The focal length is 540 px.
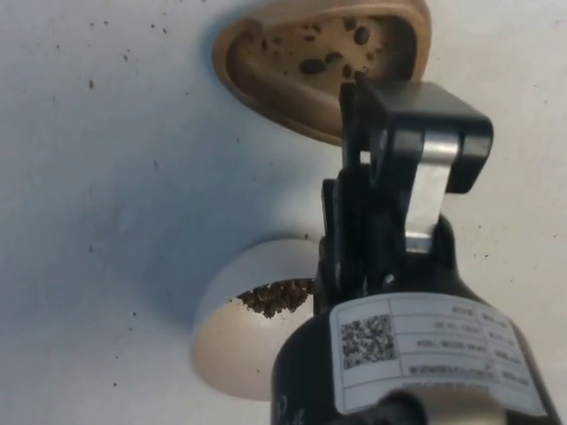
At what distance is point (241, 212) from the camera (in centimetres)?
31.3

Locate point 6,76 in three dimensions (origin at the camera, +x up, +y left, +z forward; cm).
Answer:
(6.5, 12.4, 24.2)

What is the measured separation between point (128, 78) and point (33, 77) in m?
0.041

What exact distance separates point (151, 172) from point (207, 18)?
87 mm

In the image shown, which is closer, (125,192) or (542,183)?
(125,192)

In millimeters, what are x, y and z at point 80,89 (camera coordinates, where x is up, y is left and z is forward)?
(61, 95, 251)

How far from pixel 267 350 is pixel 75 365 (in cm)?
13.7

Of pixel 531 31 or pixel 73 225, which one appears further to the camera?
pixel 73 225

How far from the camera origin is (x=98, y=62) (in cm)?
24.4

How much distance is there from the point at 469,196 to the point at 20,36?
0.255 metres

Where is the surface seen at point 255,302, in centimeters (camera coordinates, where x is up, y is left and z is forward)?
(-5.3, 2.0, 35.6)

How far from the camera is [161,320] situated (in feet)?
1.194

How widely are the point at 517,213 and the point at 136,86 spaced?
0.806ft

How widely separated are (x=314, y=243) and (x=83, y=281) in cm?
14.3

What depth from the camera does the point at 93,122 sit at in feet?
0.861

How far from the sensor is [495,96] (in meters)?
0.288

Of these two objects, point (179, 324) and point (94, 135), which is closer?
point (94, 135)

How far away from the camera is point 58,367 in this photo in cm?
37.9

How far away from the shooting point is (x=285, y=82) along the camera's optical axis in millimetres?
253

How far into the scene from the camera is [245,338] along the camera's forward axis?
1.161ft

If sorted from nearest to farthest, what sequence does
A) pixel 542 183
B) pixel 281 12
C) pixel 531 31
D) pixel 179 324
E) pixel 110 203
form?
pixel 281 12 < pixel 531 31 < pixel 110 203 < pixel 542 183 < pixel 179 324

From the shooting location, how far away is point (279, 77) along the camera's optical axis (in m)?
0.251

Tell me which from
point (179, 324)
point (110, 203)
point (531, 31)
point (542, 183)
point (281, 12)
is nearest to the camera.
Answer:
point (281, 12)
